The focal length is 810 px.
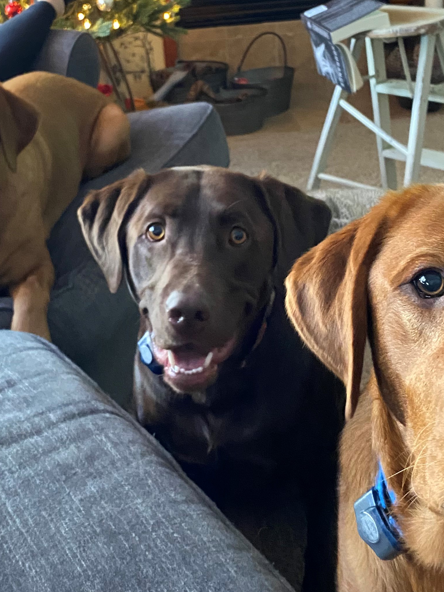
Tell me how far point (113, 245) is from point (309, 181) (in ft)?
6.07

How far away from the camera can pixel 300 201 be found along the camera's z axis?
1469 millimetres

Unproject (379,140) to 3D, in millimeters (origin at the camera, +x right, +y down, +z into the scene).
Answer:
(600, -592, 3042)

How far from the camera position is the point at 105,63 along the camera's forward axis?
417 cm

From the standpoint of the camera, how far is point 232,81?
445 cm

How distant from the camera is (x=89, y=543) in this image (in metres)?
0.89

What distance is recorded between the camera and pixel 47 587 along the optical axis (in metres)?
0.84

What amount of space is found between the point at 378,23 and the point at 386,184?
649 mm

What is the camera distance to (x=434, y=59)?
4.10 meters

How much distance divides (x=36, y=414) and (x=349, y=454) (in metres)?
0.45

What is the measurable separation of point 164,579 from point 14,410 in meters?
0.37

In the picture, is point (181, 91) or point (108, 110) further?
point (181, 91)

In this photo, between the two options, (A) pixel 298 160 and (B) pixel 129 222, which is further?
(A) pixel 298 160

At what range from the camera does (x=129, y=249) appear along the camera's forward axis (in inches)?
57.2

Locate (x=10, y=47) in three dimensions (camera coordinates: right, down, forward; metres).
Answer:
(-0.57, -0.67, 2.13)

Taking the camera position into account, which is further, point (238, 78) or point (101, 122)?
point (238, 78)

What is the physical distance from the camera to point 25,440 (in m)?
1.06

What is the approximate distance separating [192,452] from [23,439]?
46 centimetres

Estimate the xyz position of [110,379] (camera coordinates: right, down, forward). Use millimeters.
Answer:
(-258, 188, 1902)

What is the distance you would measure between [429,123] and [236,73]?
3.93 ft

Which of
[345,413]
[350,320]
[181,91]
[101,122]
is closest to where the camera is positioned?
[350,320]

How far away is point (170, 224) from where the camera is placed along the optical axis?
1.38 m

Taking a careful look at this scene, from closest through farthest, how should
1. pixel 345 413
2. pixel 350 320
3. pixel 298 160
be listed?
pixel 350 320
pixel 345 413
pixel 298 160
